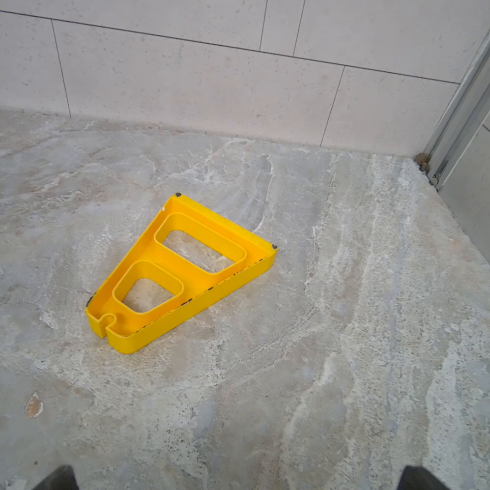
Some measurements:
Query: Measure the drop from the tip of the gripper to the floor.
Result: 7.5 centimetres
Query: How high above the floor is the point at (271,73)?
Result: 6.1 centimetres
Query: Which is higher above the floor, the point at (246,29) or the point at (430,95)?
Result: the point at (246,29)
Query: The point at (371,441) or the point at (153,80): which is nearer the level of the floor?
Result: the point at (371,441)
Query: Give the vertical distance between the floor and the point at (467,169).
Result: 3.9 centimetres
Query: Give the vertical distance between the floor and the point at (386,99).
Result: 5.3 centimetres
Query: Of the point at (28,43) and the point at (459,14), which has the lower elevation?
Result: the point at (28,43)
